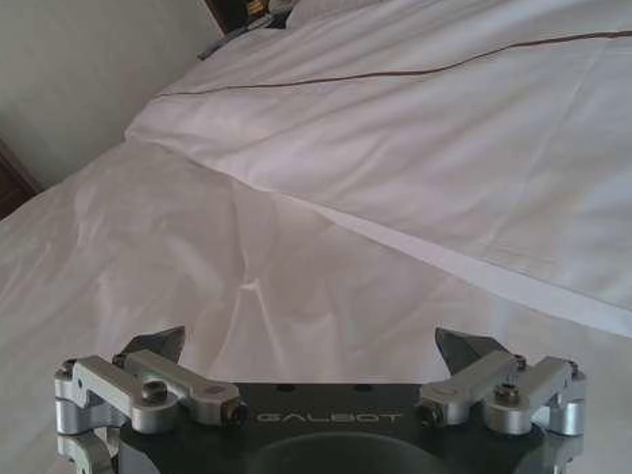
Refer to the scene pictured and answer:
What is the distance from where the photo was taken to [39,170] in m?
3.122

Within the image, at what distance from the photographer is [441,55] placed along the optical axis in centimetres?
52.0

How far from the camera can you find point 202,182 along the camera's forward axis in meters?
0.877

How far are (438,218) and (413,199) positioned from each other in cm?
3.9

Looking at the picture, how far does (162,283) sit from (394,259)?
30.8 cm

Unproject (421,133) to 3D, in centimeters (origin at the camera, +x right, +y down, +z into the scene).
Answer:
(9.1, -9.0, 46.2)

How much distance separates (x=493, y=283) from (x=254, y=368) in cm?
19.1

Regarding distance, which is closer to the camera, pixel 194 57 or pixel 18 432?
pixel 18 432

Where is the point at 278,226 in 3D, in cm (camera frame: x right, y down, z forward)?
(-4.6, -1.2, 63.9)

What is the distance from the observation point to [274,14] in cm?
202.2

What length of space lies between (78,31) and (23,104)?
1.790 ft

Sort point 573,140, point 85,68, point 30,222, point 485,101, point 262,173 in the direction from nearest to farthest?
1. point 573,140
2. point 485,101
3. point 262,173
4. point 30,222
5. point 85,68

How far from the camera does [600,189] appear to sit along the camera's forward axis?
0.312 m

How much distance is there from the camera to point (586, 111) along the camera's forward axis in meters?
0.348

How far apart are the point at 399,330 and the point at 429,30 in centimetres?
34.5

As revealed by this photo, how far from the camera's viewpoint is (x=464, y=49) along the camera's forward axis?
0.502 m

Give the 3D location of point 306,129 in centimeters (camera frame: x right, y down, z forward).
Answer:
(-1.1, -12.5, 61.0)

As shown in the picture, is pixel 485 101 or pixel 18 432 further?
pixel 18 432

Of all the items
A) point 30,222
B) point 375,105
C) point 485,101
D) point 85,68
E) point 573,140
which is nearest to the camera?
point 573,140

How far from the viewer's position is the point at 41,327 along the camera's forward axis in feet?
2.258

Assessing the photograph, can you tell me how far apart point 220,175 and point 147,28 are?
2.769 m

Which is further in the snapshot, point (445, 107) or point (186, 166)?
point (186, 166)

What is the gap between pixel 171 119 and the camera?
45.12 inches
